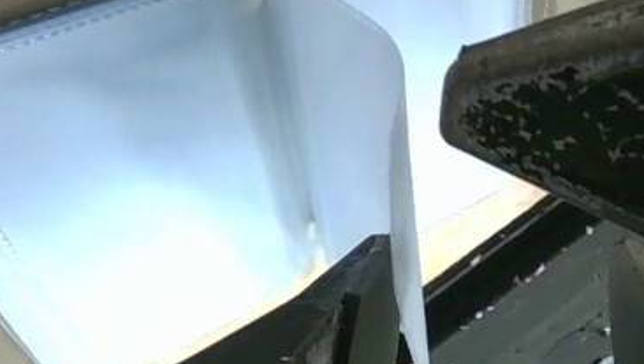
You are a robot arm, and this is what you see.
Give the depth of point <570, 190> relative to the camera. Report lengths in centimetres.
8.3

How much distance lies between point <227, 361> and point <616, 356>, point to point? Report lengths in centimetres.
7.1

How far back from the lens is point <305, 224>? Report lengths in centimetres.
20.7

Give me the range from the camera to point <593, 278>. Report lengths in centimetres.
31.2

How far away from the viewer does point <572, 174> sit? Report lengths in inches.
3.2

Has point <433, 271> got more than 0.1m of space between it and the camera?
yes

